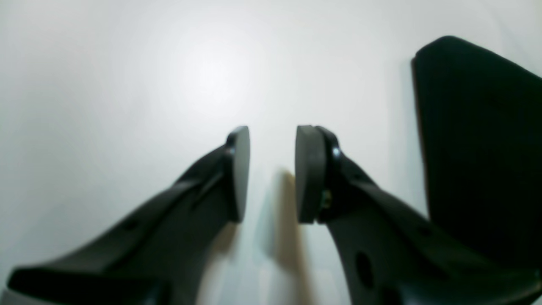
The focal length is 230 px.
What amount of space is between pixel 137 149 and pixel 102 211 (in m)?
0.036

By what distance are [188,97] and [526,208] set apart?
0.253 meters

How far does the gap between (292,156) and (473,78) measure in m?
0.180

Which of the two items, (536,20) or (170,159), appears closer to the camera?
(170,159)

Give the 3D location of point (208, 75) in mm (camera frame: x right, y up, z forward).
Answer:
(-45, 53, 154)

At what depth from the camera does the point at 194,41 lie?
156 millimetres

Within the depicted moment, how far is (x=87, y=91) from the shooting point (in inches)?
5.17

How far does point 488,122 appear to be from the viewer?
18.7 centimetres

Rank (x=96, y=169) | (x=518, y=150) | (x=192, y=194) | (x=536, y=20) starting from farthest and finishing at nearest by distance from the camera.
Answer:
(x=536, y=20) > (x=518, y=150) > (x=96, y=169) > (x=192, y=194)

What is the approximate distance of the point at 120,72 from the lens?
5.45 inches

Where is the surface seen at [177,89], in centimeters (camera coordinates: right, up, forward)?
(-6.2, 4.2, 14.6)

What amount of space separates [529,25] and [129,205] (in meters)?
0.460

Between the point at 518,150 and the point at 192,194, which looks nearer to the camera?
the point at 192,194

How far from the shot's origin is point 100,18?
144 millimetres

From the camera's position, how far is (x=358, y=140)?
0.571 feet

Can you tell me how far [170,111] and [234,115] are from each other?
40 millimetres

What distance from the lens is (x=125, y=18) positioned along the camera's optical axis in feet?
0.486

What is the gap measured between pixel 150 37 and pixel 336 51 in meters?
0.138

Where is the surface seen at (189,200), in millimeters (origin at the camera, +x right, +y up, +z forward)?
(-27, -14, 72)

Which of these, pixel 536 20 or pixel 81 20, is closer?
pixel 81 20

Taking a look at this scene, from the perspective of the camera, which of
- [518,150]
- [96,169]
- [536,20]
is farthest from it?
[536,20]

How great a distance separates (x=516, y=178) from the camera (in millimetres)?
172

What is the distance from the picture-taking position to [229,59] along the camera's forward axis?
161 mm
